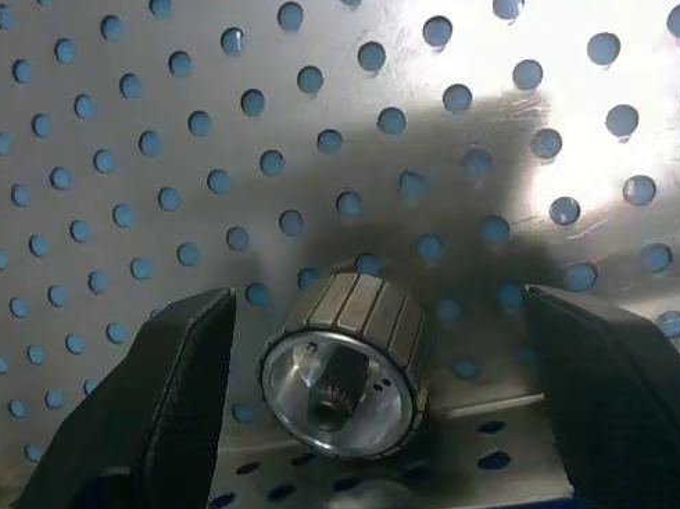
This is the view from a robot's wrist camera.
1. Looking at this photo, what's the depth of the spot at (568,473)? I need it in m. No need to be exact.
0.09 metres
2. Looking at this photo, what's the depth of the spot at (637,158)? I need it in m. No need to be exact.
0.11 metres
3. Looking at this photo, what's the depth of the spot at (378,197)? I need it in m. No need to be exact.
0.13 metres
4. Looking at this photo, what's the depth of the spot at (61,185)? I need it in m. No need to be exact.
0.15 metres
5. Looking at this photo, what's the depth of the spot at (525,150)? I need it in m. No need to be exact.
0.12 metres
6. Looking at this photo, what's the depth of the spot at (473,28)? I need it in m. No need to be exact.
0.12 metres
